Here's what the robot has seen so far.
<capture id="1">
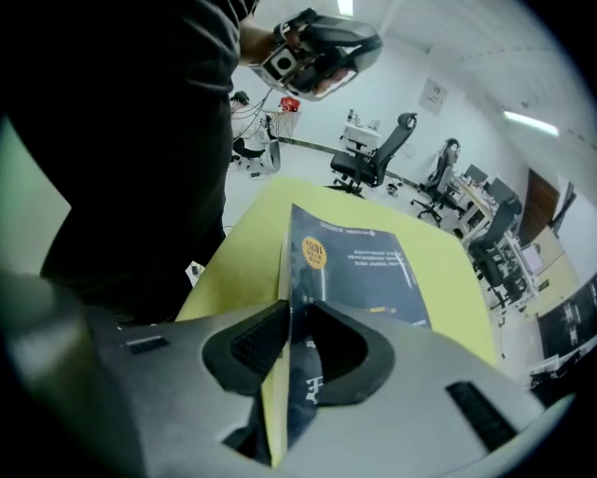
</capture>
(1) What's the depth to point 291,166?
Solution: The camera is 7.0 ft from point 291,166.
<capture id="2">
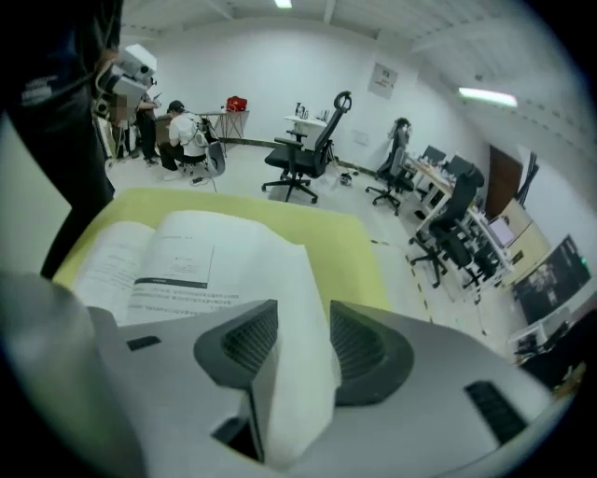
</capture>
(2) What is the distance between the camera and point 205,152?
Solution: Roughly 4.7 ft from the viewpoint.
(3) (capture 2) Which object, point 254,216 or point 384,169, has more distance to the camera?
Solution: Point 384,169 is the farther one.
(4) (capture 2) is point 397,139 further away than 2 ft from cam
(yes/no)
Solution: Yes.
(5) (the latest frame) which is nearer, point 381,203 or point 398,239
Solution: I'd say point 398,239.
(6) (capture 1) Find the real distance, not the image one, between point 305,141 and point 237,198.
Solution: Estimated: 7.9 ft.
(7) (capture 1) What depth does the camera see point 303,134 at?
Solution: The depth is 9.2 ft.
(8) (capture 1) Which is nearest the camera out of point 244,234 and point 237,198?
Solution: Closer: point 244,234
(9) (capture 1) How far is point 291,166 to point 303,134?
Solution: Estimated: 4.5 ft.
